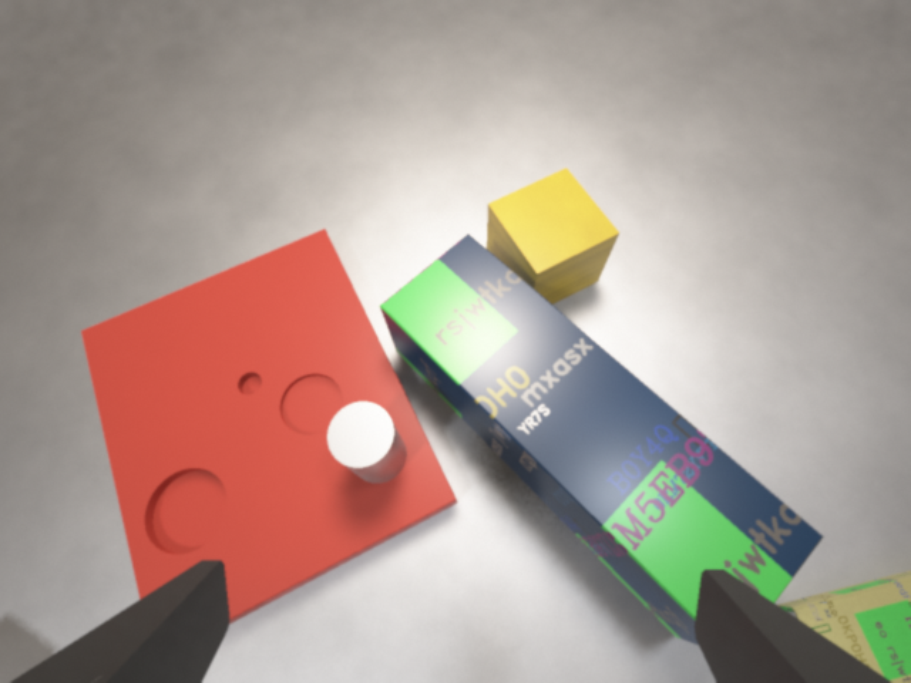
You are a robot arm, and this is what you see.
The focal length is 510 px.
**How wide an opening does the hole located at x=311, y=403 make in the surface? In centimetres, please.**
3.3

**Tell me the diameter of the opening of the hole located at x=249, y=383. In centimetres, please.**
1.3

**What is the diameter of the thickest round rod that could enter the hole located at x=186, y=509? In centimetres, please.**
4.0

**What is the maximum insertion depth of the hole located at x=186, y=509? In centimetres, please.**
0.7

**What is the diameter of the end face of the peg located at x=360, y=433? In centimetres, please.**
2.8

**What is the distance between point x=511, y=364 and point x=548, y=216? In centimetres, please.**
9.0

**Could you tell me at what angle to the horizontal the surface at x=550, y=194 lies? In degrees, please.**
0

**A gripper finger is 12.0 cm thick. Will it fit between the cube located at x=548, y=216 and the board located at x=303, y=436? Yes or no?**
No.

